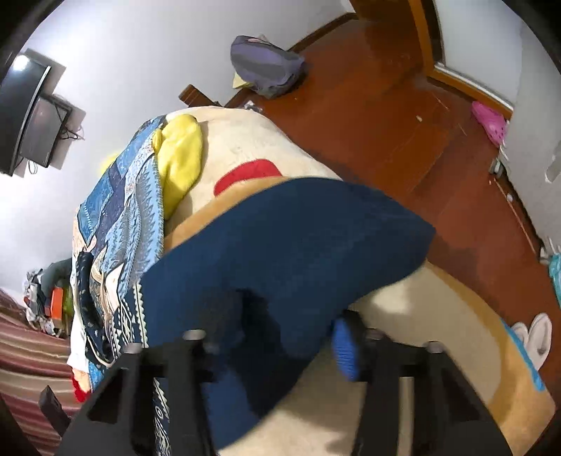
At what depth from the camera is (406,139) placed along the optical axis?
637mm

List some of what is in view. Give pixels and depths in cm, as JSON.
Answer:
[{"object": "red-brown floor", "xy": [385, 123], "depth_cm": 69.3}, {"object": "grey backpack", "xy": [266, 69], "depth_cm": 93.7}, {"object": "yellow cloth", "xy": [178, 154], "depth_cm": 25.9}, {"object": "cream blanket", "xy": [245, 140], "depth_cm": 28.7}]

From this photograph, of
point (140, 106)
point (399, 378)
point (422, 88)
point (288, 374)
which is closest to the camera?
point (399, 378)

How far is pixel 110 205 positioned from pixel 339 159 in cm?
75.3

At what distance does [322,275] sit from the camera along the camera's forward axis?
10.9 centimetres

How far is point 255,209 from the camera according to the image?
5.55 inches

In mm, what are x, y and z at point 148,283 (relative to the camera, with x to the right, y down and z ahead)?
(-106, 36, 142)

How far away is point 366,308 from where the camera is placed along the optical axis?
0.11 m

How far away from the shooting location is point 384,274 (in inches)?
4.27

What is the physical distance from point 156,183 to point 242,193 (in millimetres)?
144

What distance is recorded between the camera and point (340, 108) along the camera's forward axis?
82.3 centimetres

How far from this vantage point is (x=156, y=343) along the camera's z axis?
0.387 ft

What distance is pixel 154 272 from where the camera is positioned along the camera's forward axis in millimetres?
145

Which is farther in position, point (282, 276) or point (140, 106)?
point (140, 106)

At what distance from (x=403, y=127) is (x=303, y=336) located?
84.9 cm

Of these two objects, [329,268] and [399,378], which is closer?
[399,378]

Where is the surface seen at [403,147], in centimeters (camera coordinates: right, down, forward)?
(42.6, -32.1, 63.9)

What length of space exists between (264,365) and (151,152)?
0.33m
